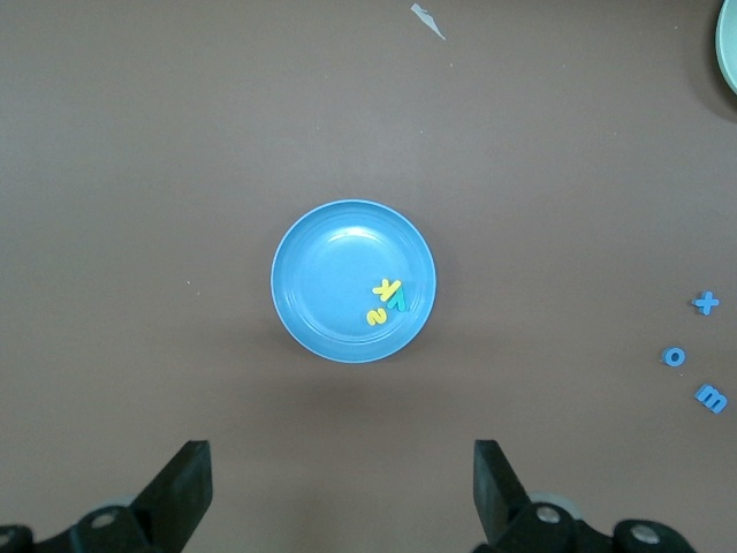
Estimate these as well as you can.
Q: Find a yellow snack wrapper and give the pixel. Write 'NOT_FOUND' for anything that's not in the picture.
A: NOT_FOUND
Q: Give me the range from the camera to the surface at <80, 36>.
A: 52.3 cm
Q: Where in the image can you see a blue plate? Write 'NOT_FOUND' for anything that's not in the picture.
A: <327, 264>
